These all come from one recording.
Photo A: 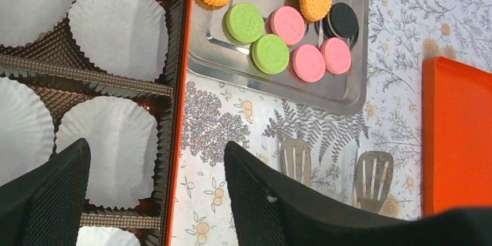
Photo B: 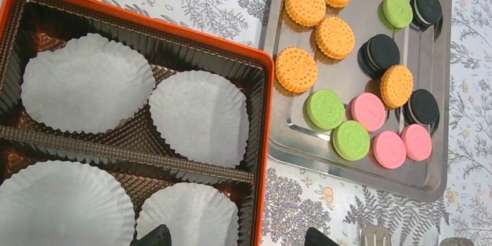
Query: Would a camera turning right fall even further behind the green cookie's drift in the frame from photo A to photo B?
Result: no
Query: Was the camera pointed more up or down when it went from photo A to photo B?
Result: up
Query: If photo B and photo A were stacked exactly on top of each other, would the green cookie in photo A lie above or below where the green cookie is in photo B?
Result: above
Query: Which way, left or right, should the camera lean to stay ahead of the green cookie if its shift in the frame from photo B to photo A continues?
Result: left
